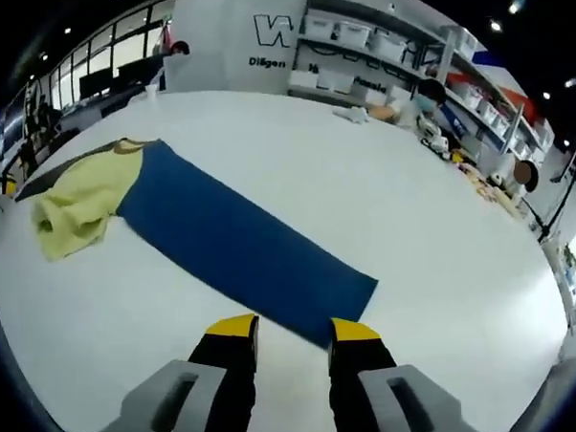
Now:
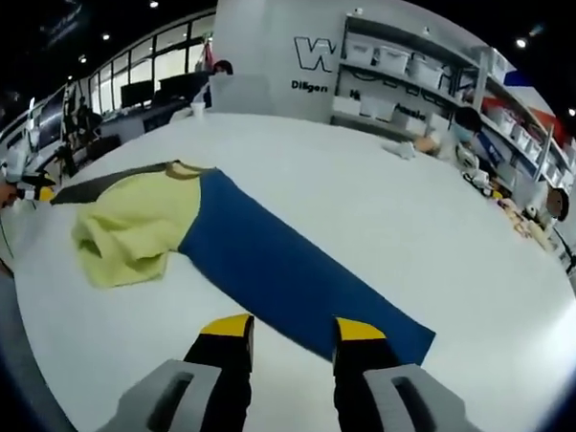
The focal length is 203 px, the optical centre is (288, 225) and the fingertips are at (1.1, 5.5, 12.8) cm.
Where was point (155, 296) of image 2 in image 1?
[99, 263]
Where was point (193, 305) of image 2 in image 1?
[137, 269]
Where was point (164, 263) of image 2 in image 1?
[104, 227]
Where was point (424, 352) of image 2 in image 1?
[367, 304]
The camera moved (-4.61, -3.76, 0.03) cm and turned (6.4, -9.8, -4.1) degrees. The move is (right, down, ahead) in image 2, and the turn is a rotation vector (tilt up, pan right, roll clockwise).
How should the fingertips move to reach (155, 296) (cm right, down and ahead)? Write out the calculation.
In image 1: (99, 263)
Lens distortion: too large to triangulate
Depth: about 17.6 cm
Right of the camera: about -14.4 cm
Down from the camera: about 7.7 cm
Offset = (right, down, depth) - fingertips = (-14.4, 7.7, 17.6) - (1.1, 5.5, 12.8) = (-15.5, 2.2, 4.8) cm
Between the fingers? no
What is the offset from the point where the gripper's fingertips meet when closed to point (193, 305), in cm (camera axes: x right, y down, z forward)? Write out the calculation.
In image 1: (137, 269)
Lens distortion: too large to triangulate
Depth: about 17.8 cm
Right of the camera: about -9.6 cm
Down from the camera: about 8.1 cm
Offset = (right, down, depth) - fingertips = (-9.6, 8.1, 17.8) - (1.1, 5.5, 12.8) = (-10.7, 2.6, 5.0) cm
Between the fingers? no
